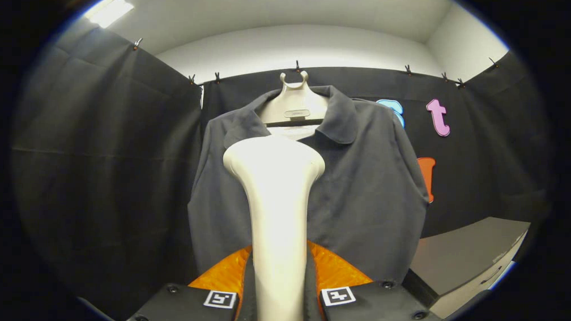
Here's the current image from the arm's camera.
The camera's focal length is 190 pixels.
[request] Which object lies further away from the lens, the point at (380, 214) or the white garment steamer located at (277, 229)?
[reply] point at (380, 214)
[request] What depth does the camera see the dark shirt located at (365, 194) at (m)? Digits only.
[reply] 0.290
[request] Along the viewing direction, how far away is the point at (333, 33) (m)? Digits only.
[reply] 1.617
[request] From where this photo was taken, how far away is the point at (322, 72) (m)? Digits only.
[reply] 1.125
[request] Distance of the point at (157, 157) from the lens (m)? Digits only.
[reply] 0.744
